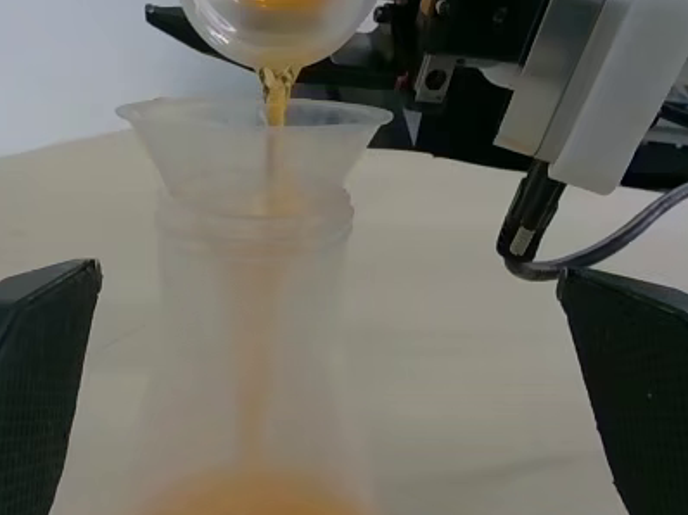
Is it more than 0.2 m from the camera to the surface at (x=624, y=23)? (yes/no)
No.
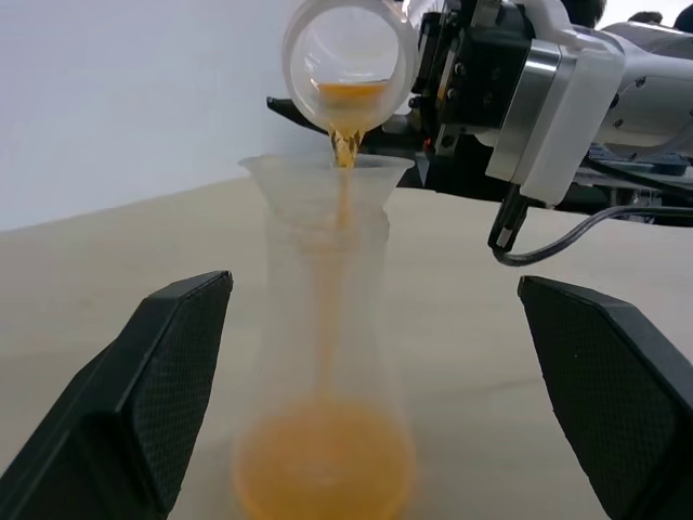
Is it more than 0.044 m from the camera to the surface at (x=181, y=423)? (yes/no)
Yes.
